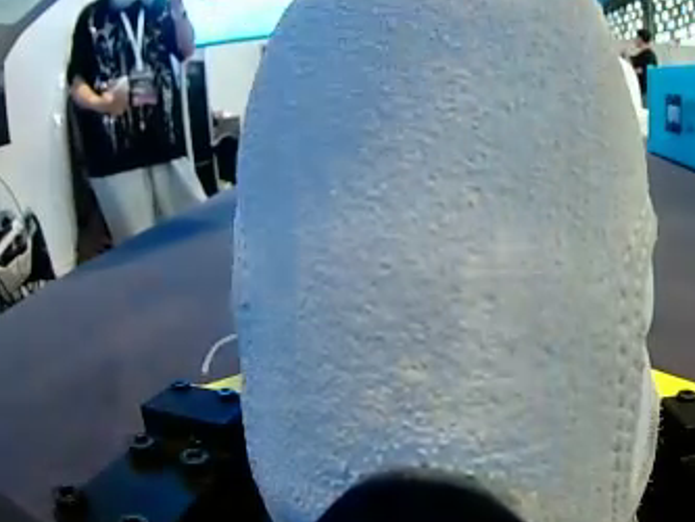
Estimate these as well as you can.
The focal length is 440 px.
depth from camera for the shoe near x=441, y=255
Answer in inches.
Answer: I'd estimate 1.9 in.
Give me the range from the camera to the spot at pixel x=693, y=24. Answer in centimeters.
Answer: Maybe 427.4 cm.
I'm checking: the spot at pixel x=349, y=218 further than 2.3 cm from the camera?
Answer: yes
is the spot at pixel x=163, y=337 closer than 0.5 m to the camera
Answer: yes
